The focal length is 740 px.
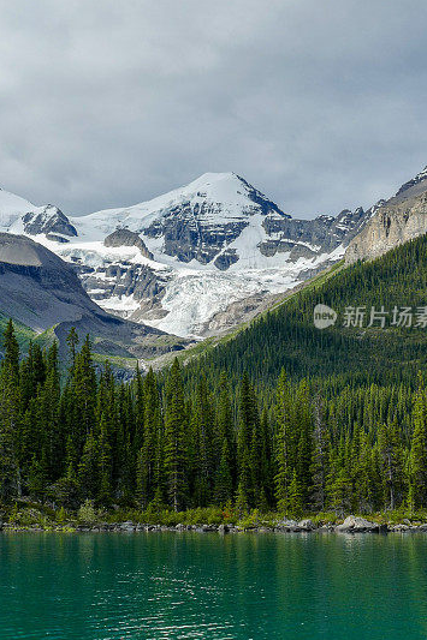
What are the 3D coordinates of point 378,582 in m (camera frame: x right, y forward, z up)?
(12.12, 54.96, -19.53)

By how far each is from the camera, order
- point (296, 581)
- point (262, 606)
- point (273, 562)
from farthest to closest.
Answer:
point (273, 562), point (296, 581), point (262, 606)

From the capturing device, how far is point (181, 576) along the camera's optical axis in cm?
5728

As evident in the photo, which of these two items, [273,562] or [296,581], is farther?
[273,562]

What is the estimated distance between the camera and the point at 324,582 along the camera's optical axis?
179 feet

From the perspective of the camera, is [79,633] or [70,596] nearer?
[79,633]

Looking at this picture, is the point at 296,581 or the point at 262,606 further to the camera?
the point at 296,581

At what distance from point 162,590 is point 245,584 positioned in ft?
21.5

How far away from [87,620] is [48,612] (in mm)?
3002

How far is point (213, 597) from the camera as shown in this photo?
157ft

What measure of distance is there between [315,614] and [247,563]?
998 inches

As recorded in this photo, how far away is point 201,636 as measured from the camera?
3629 centimetres

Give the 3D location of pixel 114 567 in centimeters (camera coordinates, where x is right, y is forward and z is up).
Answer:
(-851, 6306, -2142)

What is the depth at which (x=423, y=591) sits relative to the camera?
170 ft

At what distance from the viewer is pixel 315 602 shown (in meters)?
46.2

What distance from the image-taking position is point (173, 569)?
61999 mm

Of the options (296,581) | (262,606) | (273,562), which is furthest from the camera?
(273,562)

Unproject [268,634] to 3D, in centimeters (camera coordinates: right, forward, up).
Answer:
(275, 3709, -1586)

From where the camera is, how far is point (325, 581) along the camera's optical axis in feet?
181

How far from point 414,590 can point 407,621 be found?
1197 centimetres

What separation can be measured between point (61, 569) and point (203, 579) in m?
12.5

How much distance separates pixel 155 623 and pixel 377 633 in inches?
452

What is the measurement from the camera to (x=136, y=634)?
120 feet
